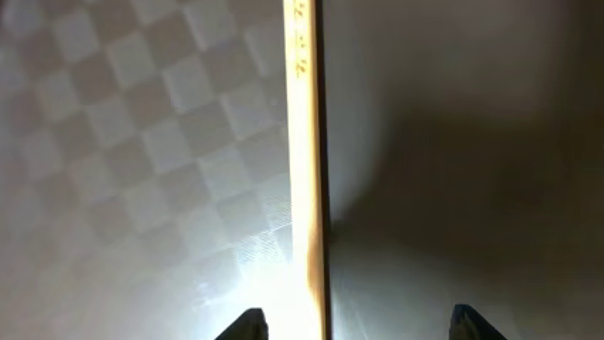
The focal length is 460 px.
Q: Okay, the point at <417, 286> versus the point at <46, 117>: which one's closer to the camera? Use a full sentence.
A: From the camera's viewpoint, the closer of the point at <417, 286> and the point at <46, 117> is the point at <417, 286>.
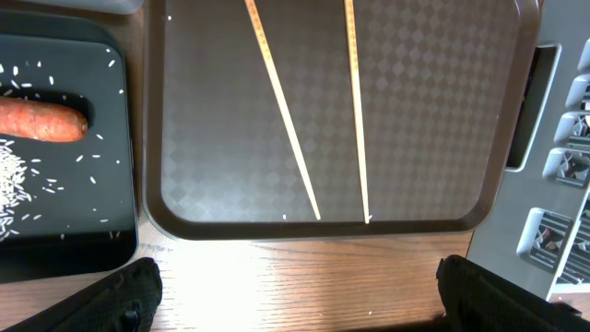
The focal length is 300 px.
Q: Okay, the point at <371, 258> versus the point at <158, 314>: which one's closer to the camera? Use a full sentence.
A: From the camera's viewpoint, the closer of the point at <371, 258> and the point at <158, 314> is the point at <158, 314>.
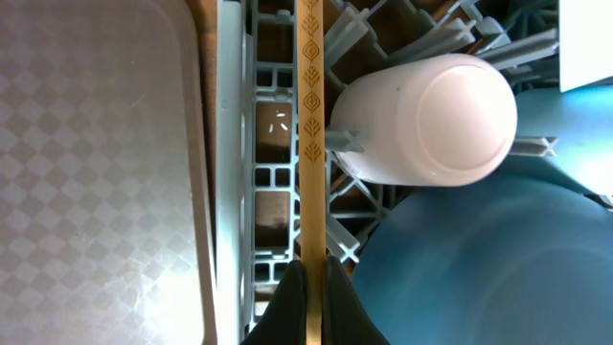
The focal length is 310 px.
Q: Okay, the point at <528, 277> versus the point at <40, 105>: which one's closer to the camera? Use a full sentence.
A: From the camera's viewpoint, the closer of the point at <528, 277> and the point at <40, 105> is the point at <528, 277>.
